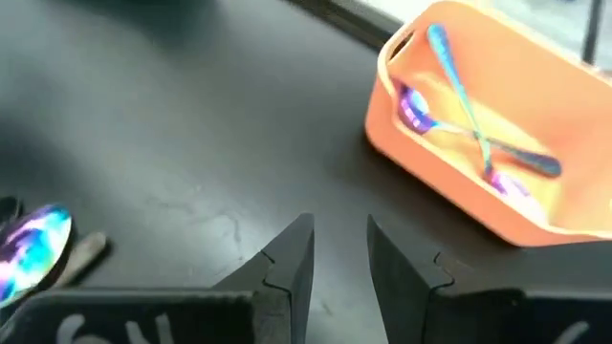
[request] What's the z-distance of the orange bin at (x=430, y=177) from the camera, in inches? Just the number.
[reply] 9.8
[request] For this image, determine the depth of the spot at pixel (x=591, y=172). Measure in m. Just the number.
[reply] 0.255
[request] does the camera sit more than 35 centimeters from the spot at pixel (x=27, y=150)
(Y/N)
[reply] N
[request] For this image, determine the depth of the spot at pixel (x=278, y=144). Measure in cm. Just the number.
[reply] 26.9
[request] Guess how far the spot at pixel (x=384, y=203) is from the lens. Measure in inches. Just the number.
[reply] 10.2
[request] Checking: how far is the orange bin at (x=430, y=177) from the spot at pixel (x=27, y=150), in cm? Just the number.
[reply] 31.1
